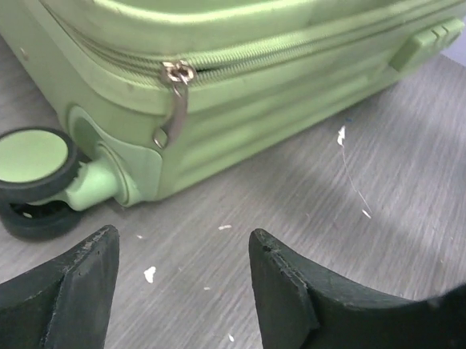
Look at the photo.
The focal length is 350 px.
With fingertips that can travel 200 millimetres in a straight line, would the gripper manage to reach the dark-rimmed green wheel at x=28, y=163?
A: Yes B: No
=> A
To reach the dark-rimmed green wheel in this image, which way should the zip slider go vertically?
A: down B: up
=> A
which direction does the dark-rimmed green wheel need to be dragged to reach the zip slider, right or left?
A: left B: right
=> B
